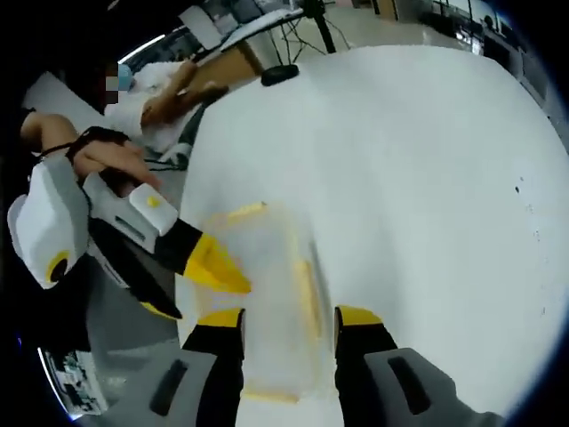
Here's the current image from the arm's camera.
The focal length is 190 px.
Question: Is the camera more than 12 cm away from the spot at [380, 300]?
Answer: yes

